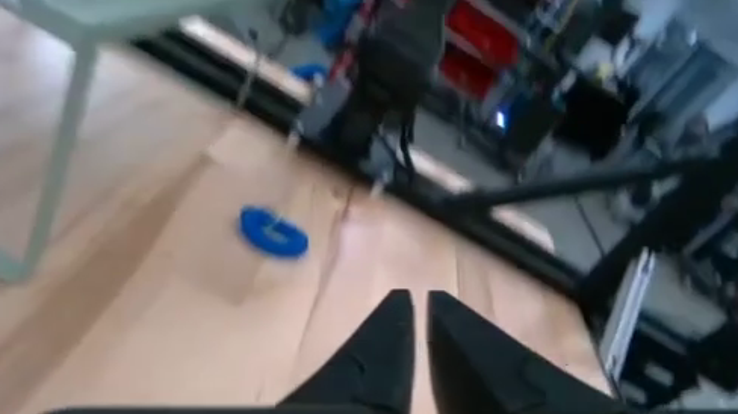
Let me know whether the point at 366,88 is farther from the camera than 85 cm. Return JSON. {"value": false}
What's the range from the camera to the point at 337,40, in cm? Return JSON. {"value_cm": 339}
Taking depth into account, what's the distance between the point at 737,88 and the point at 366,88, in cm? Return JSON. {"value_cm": 436}
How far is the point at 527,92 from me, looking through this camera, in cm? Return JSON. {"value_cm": 356}
